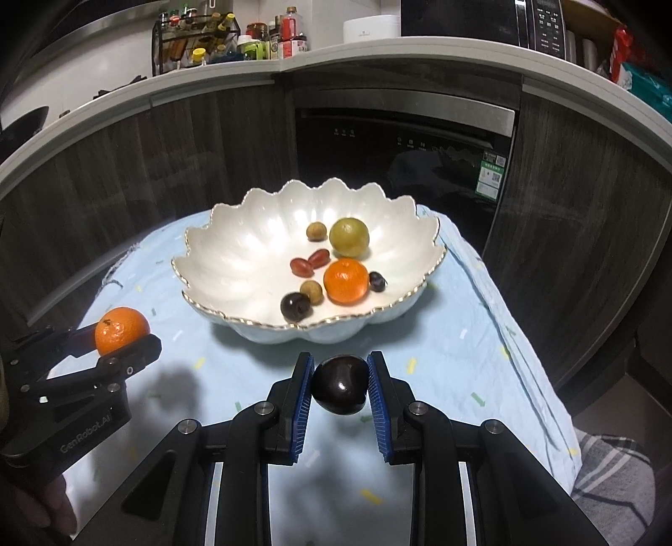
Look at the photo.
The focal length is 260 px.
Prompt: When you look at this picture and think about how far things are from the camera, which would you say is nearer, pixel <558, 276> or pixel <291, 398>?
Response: pixel <291, 398>

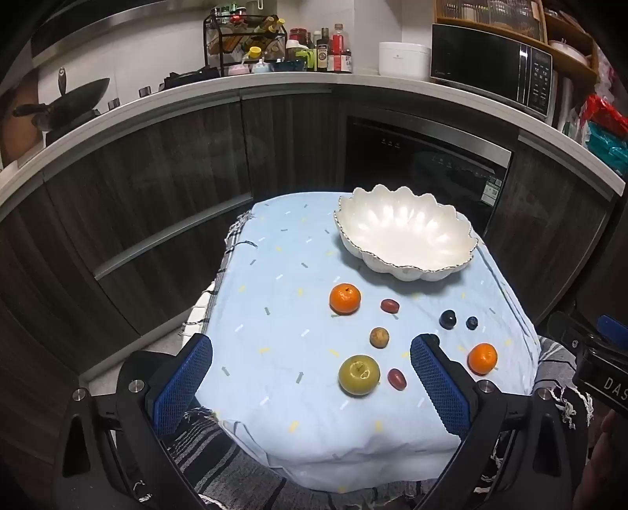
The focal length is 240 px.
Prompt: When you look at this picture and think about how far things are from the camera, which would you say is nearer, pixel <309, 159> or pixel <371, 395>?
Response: pixel <371, 395>

